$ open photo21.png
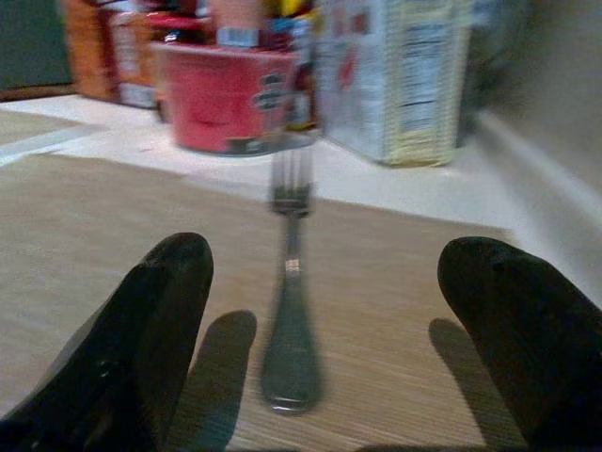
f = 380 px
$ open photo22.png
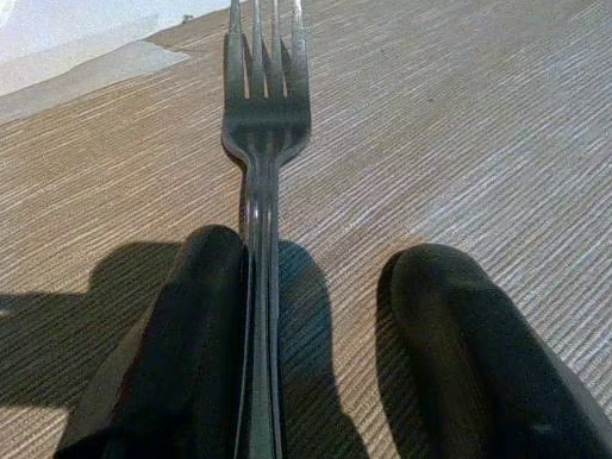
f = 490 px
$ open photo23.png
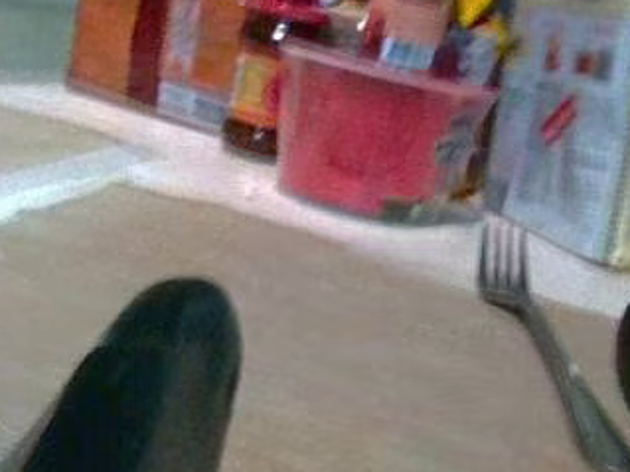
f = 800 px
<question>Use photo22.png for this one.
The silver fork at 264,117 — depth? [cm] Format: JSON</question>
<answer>{"result_cm": 14.1}</answer>
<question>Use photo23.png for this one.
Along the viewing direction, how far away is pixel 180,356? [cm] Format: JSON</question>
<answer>{"result_cm": 8.0}</answer>
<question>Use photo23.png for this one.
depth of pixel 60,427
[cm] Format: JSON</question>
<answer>{"result_cm": 6.8}</answer>
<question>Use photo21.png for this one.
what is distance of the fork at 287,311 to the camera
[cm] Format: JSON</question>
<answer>{"result_cm": 14.2}</answer>
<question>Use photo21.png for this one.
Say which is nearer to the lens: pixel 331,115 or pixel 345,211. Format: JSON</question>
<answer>{"result": "pixel 345,211"}</answer>
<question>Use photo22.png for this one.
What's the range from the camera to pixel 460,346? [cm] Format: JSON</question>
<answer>{"result_cm": 7.3}</answer>
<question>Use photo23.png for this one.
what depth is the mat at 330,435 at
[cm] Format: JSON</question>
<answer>{"result_cm": 21.2}</answer>
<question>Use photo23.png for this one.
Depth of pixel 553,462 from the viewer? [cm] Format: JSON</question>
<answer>{"result_cm": 21.9}</answer>
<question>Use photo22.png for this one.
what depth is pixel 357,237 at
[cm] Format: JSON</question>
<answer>{"result_cm": 11.2}</answer>
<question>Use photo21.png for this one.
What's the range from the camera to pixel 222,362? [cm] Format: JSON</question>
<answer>{"result_cm": 11.8}</answer>
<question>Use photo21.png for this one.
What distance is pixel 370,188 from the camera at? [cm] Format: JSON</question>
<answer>{"result_cm": 28.5}</answer>
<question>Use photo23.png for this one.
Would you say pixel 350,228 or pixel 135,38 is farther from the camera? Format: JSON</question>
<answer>{"result": "pixel 135,38"}</answer>
